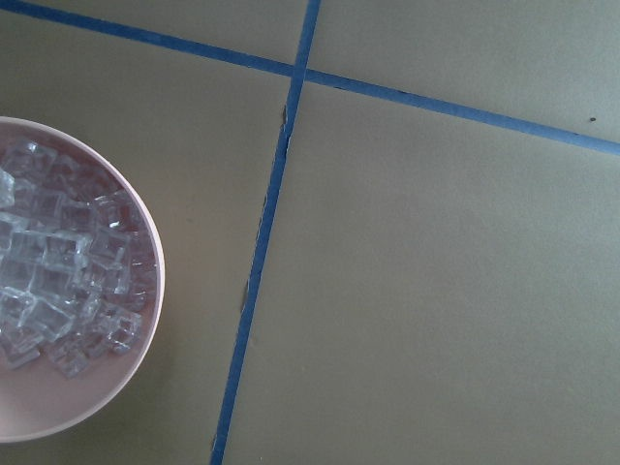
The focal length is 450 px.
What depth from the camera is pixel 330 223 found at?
38.3 cm

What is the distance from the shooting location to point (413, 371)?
0.39 meters

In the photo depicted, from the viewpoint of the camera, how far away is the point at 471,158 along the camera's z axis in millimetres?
389

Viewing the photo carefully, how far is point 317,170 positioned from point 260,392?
0.645 ft

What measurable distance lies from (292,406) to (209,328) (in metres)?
0.10

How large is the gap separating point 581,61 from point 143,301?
0.42 meters

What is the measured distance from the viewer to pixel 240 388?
38.4 cm

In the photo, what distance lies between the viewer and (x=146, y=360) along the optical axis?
378 mm

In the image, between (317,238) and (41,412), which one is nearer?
(41,412)

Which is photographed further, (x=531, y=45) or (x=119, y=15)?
(x=531, y=45)

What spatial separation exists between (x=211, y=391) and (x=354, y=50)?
31.3 centimetres

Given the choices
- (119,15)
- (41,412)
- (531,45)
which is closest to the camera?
(41,412)

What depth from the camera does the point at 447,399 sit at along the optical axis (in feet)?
1.30

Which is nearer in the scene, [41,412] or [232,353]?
[41,412]

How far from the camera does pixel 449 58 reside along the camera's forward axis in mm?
383

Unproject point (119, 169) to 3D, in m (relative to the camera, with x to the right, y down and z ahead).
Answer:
(-0.158, -0.051, 0.369)

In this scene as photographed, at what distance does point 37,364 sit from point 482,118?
40.9 centimetres

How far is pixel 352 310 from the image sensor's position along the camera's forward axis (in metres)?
0.39

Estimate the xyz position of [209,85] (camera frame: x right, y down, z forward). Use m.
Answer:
(-0.084, -0.120, 0.371)

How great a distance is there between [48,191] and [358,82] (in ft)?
0.83

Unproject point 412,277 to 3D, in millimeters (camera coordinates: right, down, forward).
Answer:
(88, 41, 390)

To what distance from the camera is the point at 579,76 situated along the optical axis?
392mm

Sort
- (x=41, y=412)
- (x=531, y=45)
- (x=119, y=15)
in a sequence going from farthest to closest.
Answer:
(x=531, y=45), (x=119, y=15), (x=41, y=412)
